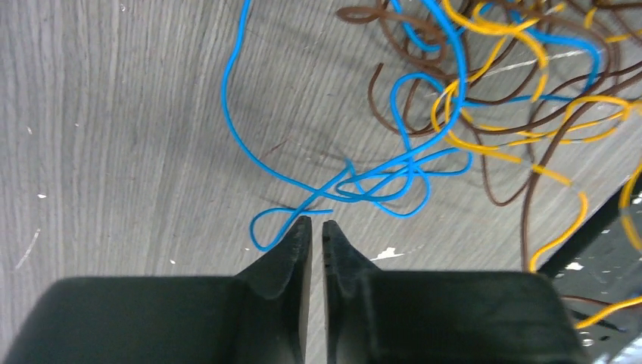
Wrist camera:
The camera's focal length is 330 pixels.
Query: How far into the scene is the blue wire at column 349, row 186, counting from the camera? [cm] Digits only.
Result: 17.2
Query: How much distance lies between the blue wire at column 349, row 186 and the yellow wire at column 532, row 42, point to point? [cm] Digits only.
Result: 10.2
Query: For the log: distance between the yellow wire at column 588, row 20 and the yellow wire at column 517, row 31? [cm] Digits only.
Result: 3.3
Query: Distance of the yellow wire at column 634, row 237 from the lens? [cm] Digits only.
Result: 19.9
